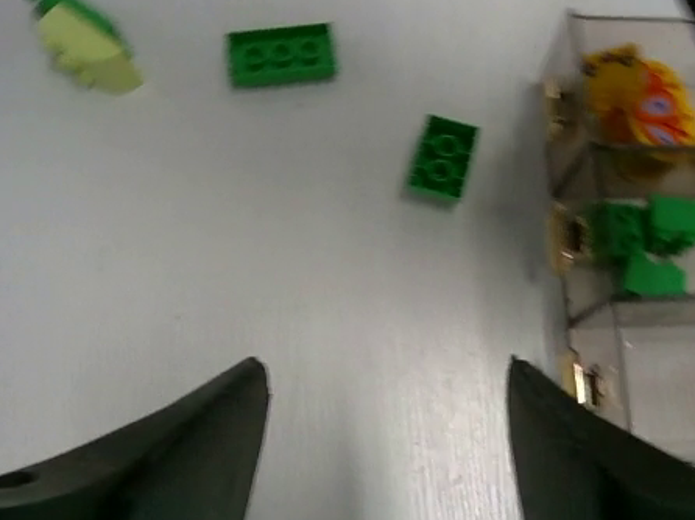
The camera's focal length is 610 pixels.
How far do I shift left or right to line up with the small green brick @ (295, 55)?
left: 0.066 meters
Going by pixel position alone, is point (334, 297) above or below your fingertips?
above
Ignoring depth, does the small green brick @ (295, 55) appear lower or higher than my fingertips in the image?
higher
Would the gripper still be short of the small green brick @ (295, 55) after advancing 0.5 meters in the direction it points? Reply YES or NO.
NO
